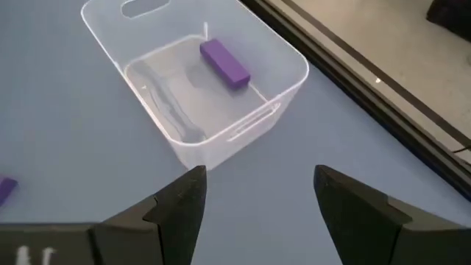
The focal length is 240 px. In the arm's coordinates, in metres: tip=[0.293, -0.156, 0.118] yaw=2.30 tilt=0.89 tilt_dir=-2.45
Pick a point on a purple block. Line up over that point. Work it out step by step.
Purple block: pixel (226, 65)
Going straight down, the gripper lands at: (242, 222)
Gap right in the picture ≈ -0.019 m
Gap up in the picture ≈ 0.171 m
Picture right, in the arm's axes = (cos(yaw), sin(yaw)) = (cos(2.30), sin(2.30)) = (-0.666, 0.746)
Picture up, in the arm's axes = (-sin(yaw), cos(yaw)) = (-0.746, -0.666)
Move = gap right × picture right + gap up × picture up = -0.019 × (-0.666, 0.746) + 0.171 × (-0.746, -0.666) = (-0.115, -0.128) m
Target = tip + move = (0.293, -0.156) + (-0.115, -0.128) = (0.178, -0.284) m
Distance to move = √((-0.115)² + (-0.128)²) = 0.172 m
Lined up to begin with (within 0.02 m)? 0.172 ≥ 0.02, so no
